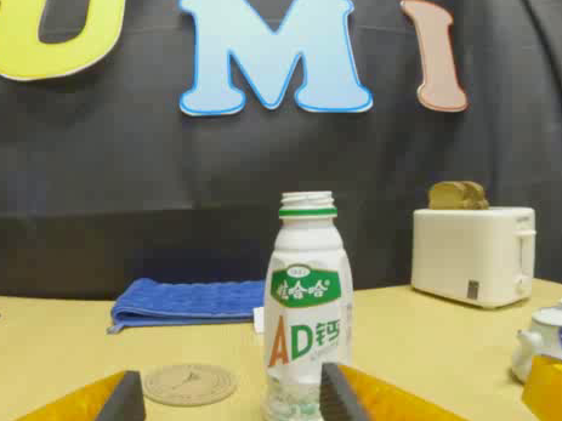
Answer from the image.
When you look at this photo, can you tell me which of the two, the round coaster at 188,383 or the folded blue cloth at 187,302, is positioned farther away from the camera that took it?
Probably the folded blue cloth.

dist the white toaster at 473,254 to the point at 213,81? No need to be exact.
Around 55 cm.

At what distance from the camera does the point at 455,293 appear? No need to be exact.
Depth: 61 cm.

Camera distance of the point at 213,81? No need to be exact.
It's 64 cm away.

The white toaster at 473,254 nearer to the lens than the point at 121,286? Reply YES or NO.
YES

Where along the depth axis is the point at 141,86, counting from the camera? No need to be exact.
I'd estimate 63 cm.

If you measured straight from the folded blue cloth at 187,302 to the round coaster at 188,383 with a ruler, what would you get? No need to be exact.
Close to 23 cm.

